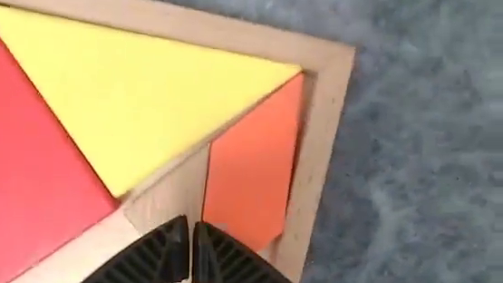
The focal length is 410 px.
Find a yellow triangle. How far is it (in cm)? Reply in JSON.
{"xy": [131, 92], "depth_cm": 12.1}
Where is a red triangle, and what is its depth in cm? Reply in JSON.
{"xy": [14, 174], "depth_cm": 12.4}
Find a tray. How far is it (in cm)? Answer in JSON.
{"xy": [168, 18], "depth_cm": 11.9}
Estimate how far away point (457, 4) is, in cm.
12.7
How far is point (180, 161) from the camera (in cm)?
12.5
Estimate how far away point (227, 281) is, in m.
0.099
